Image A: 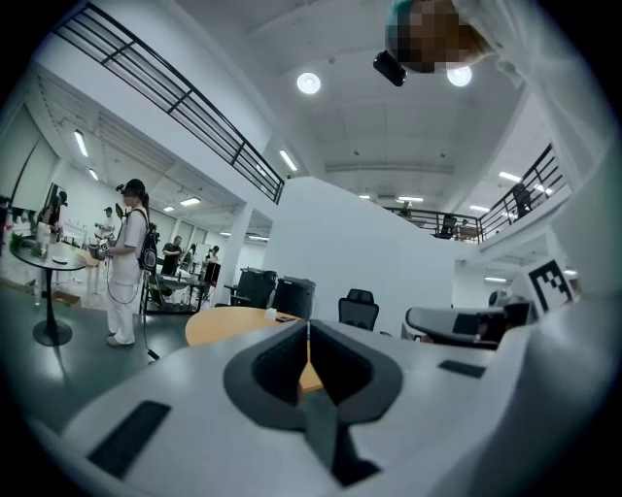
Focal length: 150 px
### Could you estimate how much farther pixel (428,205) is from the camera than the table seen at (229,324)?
5.86 m.

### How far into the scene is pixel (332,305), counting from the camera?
2.61 m.

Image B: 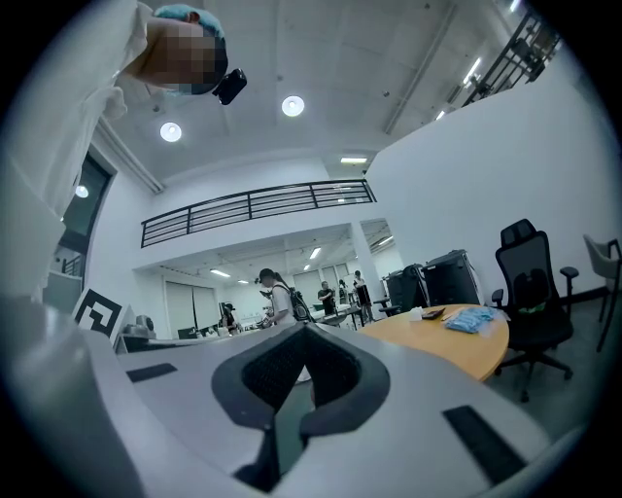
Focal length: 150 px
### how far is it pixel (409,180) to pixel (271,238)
2.91 m.

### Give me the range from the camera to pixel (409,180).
2.33 m.

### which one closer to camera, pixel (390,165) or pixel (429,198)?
Pixel (429,198).

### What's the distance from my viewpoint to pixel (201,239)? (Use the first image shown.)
5.58 m.

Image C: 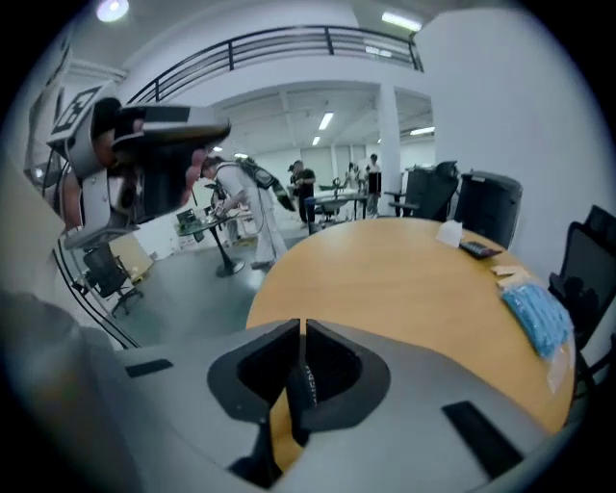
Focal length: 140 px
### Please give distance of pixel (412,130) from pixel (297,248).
5.71 m.

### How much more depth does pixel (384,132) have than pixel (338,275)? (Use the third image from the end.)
1.28 m.

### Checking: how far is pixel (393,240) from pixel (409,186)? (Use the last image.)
1.71 m.

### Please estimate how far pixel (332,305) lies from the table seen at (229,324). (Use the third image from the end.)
2.14 m.

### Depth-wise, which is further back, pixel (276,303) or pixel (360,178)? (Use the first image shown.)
Pixel (360,178).

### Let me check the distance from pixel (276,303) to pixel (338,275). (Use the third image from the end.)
1.25 m.

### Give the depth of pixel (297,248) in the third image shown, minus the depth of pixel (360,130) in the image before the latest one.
-4.02 m.

